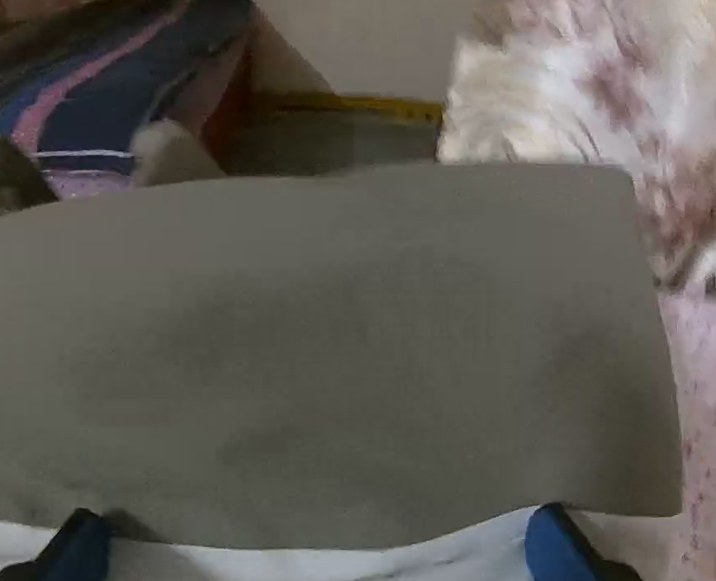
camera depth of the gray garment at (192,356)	4.7 inches
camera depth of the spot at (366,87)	89.4 inches
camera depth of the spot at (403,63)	86.2 inches
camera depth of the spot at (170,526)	4.0 inches
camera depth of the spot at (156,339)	4.7 inches
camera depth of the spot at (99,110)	37.2 inches
